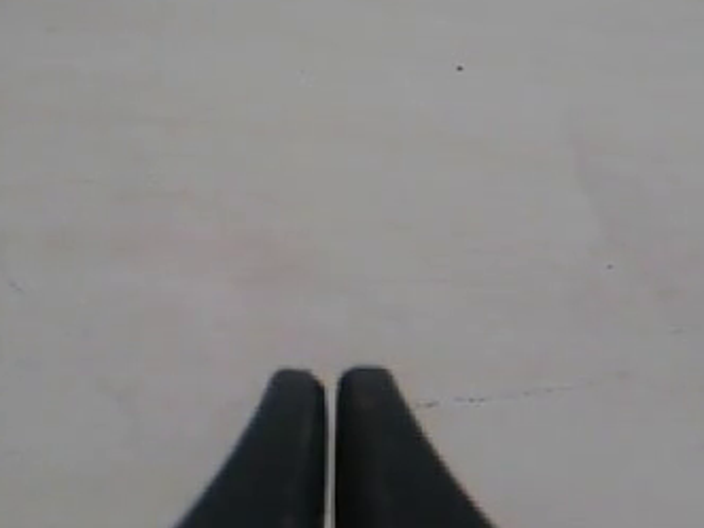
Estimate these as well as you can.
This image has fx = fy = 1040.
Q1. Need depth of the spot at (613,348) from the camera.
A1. 36.7 centimetres.

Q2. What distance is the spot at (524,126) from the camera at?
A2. 47.1 centimetres.

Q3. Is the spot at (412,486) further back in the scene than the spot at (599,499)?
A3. No.

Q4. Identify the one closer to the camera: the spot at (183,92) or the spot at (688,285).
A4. The spot at (688,285).

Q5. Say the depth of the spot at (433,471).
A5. 9.4 centimetres.

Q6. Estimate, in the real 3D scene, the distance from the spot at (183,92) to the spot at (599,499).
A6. 25.7 centimetres.

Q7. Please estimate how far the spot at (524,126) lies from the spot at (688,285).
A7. 11.3 centimetres.

